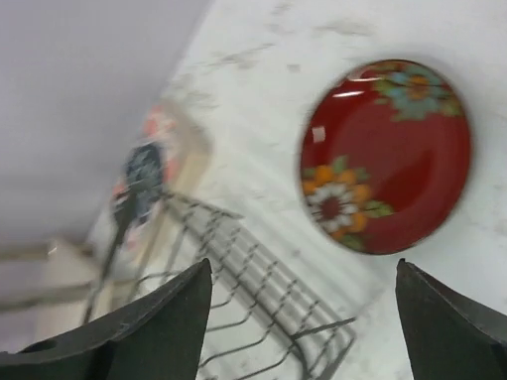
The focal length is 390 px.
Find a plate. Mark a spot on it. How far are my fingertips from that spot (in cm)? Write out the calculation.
Where the fingertips would meet: at (303, 271), depth ≈ 14.9 cm
Plate: at (386, 152), depth ≈ 32.9 cm
Ahead = object depth - fingertip depth = 32.9 - 14.9 = 18.0 cm
Right of the fingertips ≈ 6.8 cm
Down from the fingertips ≈ -7.6 cm
Total distance = √(ahead² + right² + down²) = √(18.0² + 6.8² + (-7.6)²) = 20.7 cm
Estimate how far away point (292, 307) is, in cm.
39.3
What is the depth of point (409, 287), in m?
0.131
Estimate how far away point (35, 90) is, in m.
0.447
